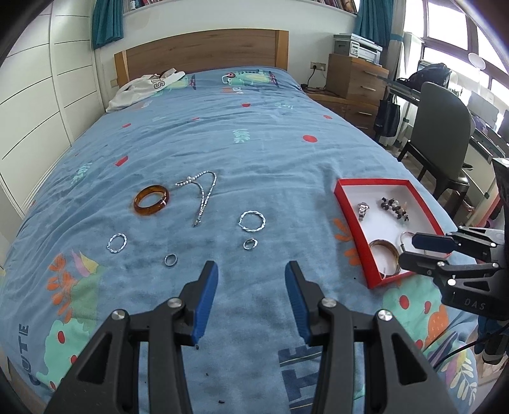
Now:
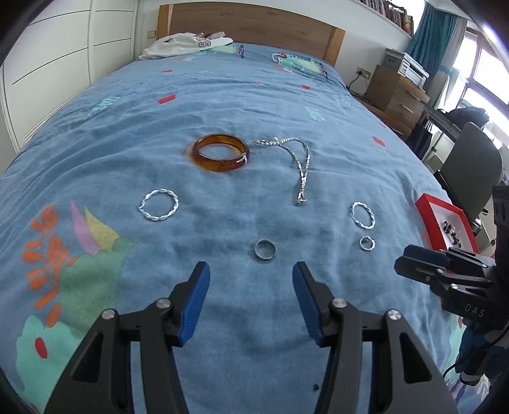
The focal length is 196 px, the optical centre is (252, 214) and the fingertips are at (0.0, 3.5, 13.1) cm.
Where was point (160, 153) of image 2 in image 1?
[115, 210]
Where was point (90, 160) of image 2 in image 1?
[77, 222]
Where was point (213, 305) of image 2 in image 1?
[140, 293]
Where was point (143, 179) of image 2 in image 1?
[108, 229]
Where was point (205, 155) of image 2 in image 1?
[141, 205]
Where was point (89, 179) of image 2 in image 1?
[79, 235]
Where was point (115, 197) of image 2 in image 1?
[94, 243]
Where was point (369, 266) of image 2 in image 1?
[249, 262]
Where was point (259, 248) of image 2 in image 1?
[167, 259]
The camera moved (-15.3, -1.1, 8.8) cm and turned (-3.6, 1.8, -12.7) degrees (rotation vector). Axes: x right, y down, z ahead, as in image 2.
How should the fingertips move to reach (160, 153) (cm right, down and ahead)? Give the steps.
Same point in image 1: (115, 210)
Lens distortion: too large to triangulate
Depth by eye ≈ 22.1 cm
Right of the camera ≈ -11.7 cm
Down from the camera ≈ -7.8 cm
From the fingertips = (right, down, depth) − fingertips = (-11.7, -7.8, 22.1) − (0.0, 3.5, 13.1) = (-11.7, -11.3, 9.0) cm
Between the fingers? no
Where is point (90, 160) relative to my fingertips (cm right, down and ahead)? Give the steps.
Same point in image 1: (77, 222)
Lens distortion: too large to triangulate
Depth by eye ≈ 19.6 cm
Right of the camera ≈ -22.6 cm
Down from the camera ≈ -7.5 cm
From the fingertips = (right, down, depth) − fingertips = (-22.6, -7.5, 19.6) − (0.0, 3.5, 13.1) = (-22.6, -11.0, 6.5) cm
Between the fingers? no
